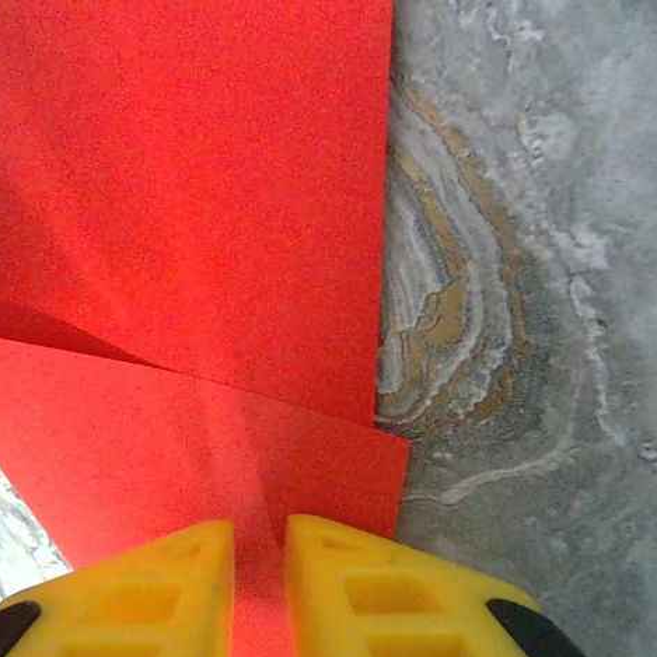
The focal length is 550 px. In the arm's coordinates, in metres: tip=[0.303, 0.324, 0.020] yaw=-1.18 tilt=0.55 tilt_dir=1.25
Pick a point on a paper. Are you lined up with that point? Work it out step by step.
Paper: at (139, 293)
Spot straight below the gripper: (268, 540)
Gap right in the picture ≈ -0.024 m
Gap up in the picture ≈ 0.042 m
Picture right, in the arm's axes = (cos(yaw), sin(yaw)) = (cos(-1.18), sin(-1.18)) = (0.381, -0.925)
Picture up, in the arm's axes = (-sin(yaw), cos(yaw)) = (0.925, 0.381)
Move = gap right × picture right + gap up × picture up = -0.024 × (0.381, -0.925) + 0.042 × (0.925, 0.381) = (0.030, 0.038) m
New position = tip + move = (0.303, 0.324) + (0.030, 0.038) = (0.333, 0.362) m
Distance to move = √(0.030² + 0.038²) = 0.048 m
Lined up (within 0.02 m)? 0.048 ≥ 0.02, so no
